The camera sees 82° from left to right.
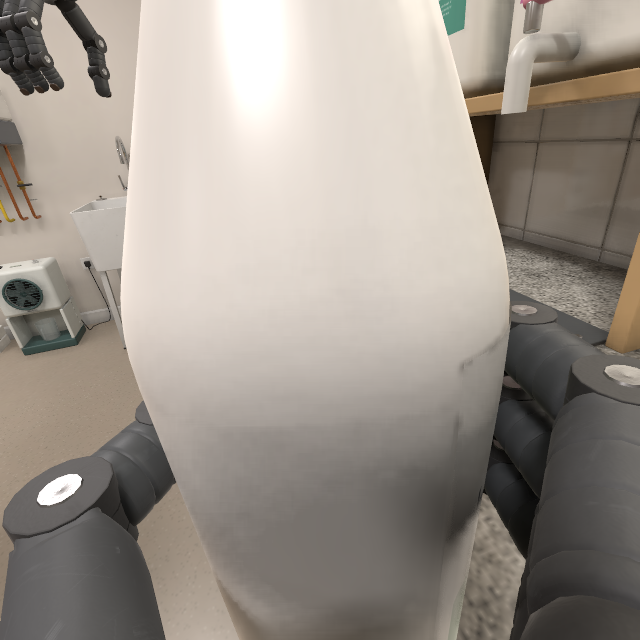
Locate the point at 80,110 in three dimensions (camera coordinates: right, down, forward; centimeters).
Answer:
(-146.6, -128.3, 224.7)

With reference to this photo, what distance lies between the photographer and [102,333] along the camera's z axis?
8.510 ft

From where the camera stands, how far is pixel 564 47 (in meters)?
0.329

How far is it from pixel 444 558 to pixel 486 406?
36mm

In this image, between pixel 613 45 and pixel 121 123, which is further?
pixel 121 123

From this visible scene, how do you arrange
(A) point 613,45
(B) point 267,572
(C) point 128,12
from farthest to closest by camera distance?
1. (C) point 128,12
2. (A) point 613,45
3. (B) point 267,572

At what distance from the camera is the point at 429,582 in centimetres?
7.7

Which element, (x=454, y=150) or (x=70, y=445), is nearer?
(x=454, y=150)

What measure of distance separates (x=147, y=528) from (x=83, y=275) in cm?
205.6

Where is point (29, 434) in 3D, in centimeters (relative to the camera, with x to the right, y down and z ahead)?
(-134.0, 52.8, 169.2)

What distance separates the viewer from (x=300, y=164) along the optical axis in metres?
0.046

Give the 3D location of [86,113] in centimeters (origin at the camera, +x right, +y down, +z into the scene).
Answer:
(-143.9, -127.2, 226.1)

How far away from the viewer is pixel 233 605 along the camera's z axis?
89 mm

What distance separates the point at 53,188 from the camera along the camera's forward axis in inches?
93.03

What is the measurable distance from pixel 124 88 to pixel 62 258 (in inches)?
46.76

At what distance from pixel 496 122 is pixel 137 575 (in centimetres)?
85.7

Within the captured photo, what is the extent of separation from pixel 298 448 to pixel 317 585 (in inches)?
1.49

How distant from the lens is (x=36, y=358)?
7.696 ft

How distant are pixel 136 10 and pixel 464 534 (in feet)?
9.788

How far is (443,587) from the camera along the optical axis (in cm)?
8.0

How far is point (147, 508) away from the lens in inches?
3.62

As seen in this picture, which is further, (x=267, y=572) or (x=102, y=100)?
(x=102, y=100)

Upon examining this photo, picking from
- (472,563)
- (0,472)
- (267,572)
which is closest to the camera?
(267,572)
